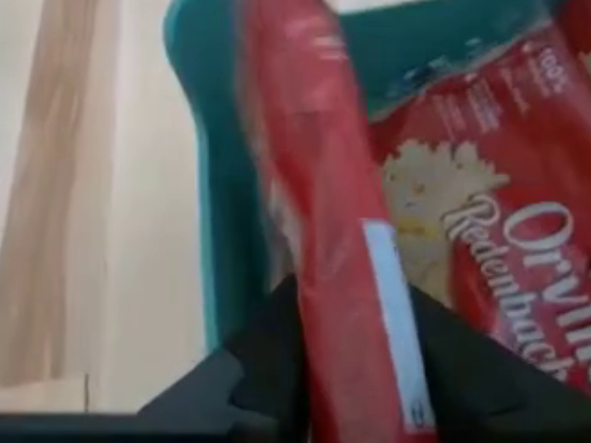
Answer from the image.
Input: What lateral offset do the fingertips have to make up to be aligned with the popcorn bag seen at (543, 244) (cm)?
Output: right: 5.1 centimeters
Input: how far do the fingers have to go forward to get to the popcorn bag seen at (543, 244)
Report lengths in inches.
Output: around 1.3 inches
